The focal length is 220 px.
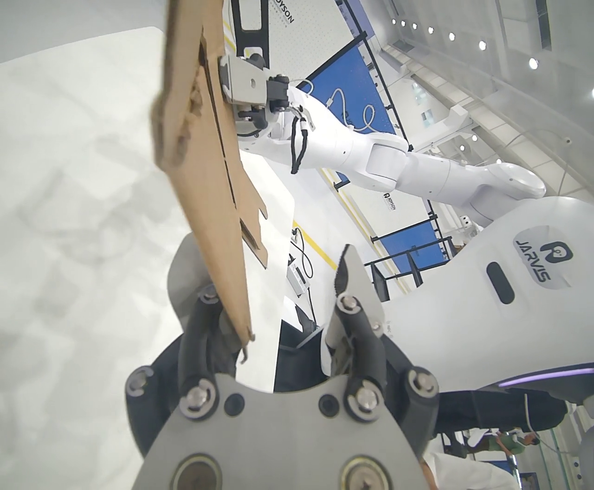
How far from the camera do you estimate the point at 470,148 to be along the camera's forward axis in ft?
14.206

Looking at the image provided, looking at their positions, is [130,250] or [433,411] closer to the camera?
[433,411]

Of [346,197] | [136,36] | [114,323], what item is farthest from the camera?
[346,197]

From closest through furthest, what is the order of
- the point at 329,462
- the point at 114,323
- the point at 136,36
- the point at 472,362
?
the point at 329,462
the point at 114,323
the point at 472,362
the point at 136,36

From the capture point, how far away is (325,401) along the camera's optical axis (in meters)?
0.061

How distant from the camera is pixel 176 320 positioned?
314mm

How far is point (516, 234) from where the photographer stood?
31.2cm

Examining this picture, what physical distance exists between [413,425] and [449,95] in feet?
21.301

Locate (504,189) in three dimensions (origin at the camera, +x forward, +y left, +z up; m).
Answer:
(0.412, -0.436, 0.118)

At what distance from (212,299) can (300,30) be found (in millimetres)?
3120

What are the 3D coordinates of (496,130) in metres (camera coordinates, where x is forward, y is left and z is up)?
(3.761, -3.898, 2.177)

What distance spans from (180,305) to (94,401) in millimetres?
231

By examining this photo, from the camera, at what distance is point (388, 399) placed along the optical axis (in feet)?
0.219

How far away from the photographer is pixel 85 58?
0.313 meters

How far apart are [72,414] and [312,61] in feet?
10.411

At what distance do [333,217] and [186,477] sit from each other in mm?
3025

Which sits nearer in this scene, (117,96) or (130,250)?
(130,250)

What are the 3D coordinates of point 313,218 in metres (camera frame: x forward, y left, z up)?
(2.426, -0.316, 0.328)

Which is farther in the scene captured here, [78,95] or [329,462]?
[78,95]

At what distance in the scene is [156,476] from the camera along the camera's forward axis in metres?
0.044

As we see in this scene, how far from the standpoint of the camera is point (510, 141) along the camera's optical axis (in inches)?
140.30

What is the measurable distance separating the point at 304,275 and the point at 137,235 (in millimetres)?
1618

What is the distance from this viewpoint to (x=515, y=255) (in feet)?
0.984
